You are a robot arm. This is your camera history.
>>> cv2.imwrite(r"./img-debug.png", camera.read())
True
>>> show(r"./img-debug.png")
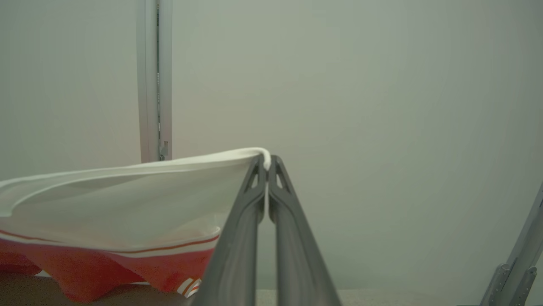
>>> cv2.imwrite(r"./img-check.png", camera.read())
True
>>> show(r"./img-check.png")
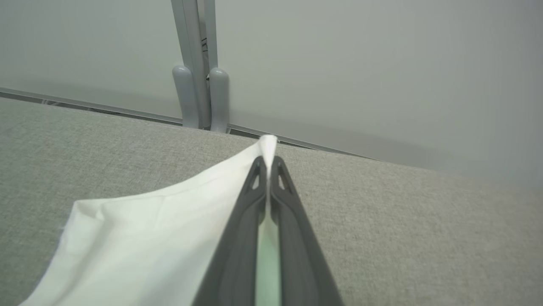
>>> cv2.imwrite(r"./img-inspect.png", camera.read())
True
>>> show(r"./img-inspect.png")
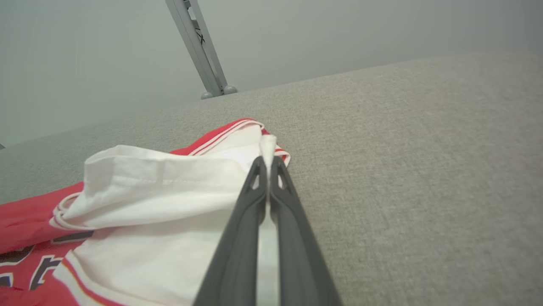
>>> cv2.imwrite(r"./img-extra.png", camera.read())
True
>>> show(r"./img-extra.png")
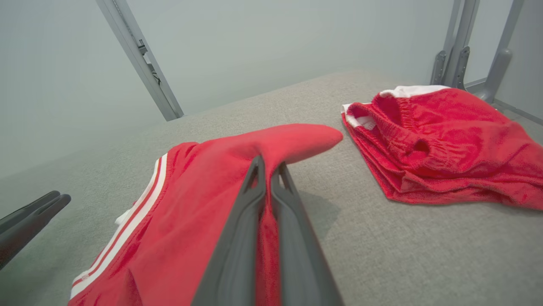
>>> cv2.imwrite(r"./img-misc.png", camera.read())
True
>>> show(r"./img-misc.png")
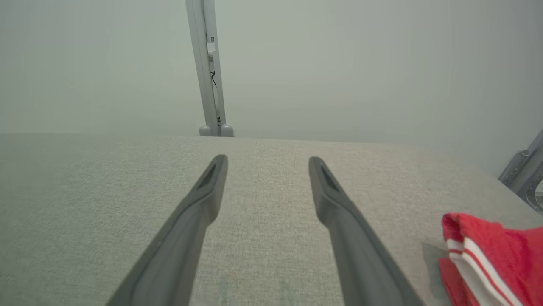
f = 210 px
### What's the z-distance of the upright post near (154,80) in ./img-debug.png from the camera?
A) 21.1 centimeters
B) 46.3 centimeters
B

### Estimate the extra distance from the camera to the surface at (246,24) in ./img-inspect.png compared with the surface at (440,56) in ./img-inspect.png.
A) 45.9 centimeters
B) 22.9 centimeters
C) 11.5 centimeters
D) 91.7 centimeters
B

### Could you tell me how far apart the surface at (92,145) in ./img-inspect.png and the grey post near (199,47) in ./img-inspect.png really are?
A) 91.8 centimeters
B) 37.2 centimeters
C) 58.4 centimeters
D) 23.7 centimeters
B

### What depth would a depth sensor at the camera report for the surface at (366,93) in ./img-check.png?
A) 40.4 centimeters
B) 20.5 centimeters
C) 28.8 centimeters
A

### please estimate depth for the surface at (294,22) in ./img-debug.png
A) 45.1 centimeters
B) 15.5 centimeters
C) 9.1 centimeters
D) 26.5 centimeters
A

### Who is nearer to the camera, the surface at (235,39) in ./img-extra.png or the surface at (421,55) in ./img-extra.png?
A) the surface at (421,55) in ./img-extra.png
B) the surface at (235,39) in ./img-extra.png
B

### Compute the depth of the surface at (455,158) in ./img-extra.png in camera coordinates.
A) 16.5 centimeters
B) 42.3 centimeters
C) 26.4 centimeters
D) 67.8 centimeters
A

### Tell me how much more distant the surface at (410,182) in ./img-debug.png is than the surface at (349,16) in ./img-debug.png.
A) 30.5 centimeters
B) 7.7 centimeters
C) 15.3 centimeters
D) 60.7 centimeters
B

